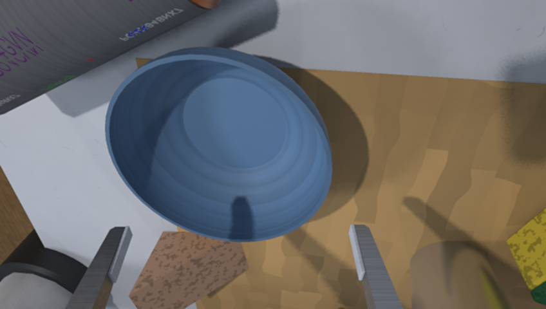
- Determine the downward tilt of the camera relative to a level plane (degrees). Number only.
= 52
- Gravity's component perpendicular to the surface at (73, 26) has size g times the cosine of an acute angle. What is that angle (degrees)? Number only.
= 24
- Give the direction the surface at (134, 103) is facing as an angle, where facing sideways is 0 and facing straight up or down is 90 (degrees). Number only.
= 28
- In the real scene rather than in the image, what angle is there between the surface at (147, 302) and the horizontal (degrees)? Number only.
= 42
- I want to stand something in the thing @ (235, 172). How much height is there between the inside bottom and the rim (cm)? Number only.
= 3
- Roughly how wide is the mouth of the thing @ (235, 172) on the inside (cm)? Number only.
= 10
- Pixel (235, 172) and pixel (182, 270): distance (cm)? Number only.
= 8
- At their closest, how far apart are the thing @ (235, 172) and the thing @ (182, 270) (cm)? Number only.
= 5
